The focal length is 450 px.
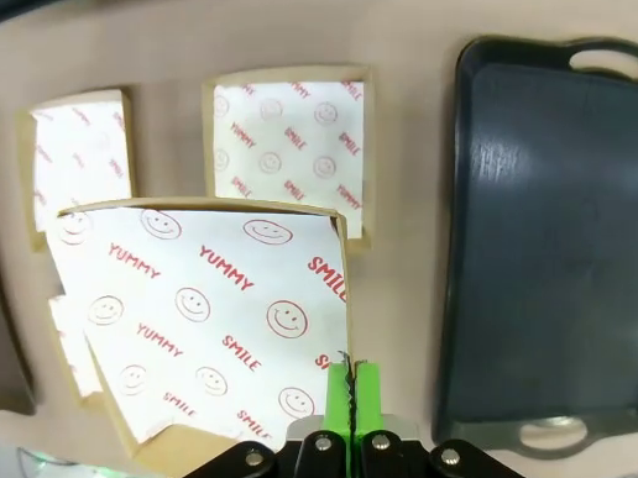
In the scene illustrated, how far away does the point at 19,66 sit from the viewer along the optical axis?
362mm

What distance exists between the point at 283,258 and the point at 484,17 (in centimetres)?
29.2

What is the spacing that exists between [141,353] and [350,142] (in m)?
0.243

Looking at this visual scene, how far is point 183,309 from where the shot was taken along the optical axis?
0.157 metres

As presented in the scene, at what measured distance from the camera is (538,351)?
0.392 m

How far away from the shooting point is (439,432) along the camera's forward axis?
407 mm

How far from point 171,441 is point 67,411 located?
412 mm

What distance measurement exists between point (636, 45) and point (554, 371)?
32.3 cm

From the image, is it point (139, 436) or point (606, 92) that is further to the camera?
point (606, 92)

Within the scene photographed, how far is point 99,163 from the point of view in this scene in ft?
1.228

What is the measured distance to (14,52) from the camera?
1.175ft

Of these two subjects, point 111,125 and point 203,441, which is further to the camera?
point 111,125

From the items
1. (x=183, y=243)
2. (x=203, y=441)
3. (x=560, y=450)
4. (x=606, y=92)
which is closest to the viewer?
(x=183, y=243)

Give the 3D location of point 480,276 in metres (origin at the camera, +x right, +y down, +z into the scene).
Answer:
(0.141, 0.032, 0.376)

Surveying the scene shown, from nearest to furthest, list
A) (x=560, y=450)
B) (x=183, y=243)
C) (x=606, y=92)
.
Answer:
(x=183, y=243)
(x=606, y=92)
(x=560, y=450)

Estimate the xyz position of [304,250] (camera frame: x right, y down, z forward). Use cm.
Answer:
(-0.4, 0.3, 13.8)

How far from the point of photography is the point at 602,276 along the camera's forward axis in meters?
0.362

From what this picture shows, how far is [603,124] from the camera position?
32.5 centimetres

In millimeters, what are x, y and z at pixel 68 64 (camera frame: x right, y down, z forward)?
(-238, -167, 358)

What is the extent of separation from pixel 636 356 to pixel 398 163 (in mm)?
330

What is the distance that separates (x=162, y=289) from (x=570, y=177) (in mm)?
337

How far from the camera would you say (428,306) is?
1.286 feet

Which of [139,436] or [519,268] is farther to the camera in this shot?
[519,268]
